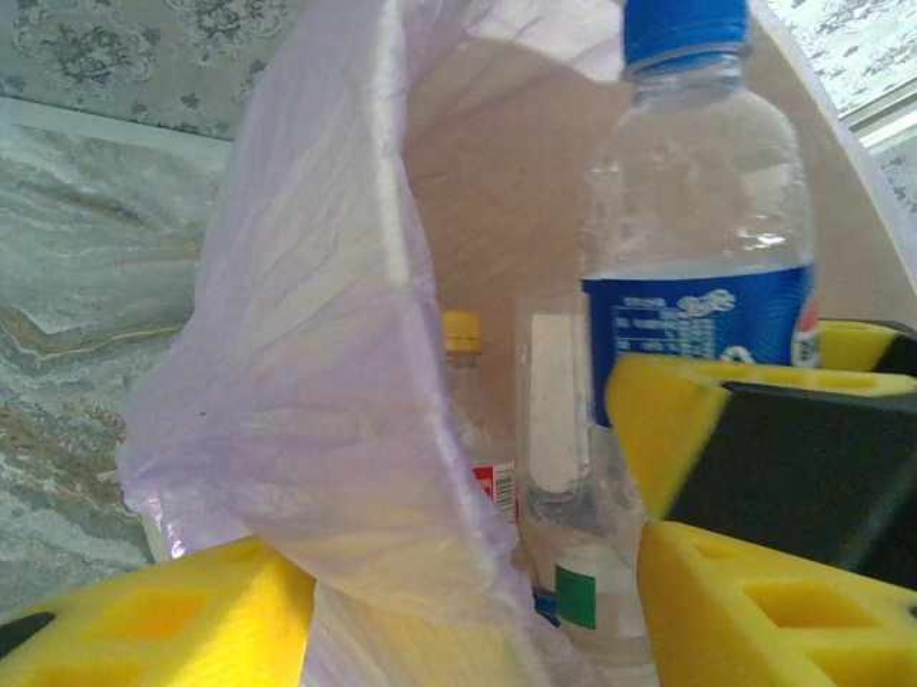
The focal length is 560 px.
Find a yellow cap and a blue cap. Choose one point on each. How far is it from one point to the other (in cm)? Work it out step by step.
Yellow cap: at (460, 322), depth ≈ 23.8 cm
Blue cap: at (661, 27), depth ≈ 13.8 cm
Difference in the image plane ≈ 8.6 cm
Depth difference = 23.8 − 13.8 = 10.0 cm
Distance = √(difference in the image plane² + depth difference²) = √(8.6² + 10.0²) = 13.2 cm
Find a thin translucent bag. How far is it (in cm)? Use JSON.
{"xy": [288, 422], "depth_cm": 7.6}
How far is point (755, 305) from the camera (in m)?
0.130
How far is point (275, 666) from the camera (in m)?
0.076
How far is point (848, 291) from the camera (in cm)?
23.9
